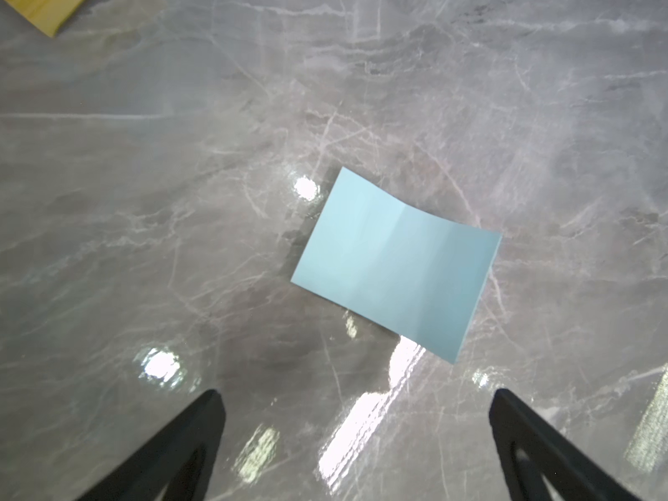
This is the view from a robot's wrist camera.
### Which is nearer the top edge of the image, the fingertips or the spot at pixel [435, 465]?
the fingertips

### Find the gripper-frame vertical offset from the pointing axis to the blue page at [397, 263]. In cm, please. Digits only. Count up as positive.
+2.3

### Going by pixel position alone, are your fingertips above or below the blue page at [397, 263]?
below

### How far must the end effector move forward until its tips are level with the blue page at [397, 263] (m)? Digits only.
0.049

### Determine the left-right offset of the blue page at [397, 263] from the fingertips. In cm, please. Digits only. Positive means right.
+1.7

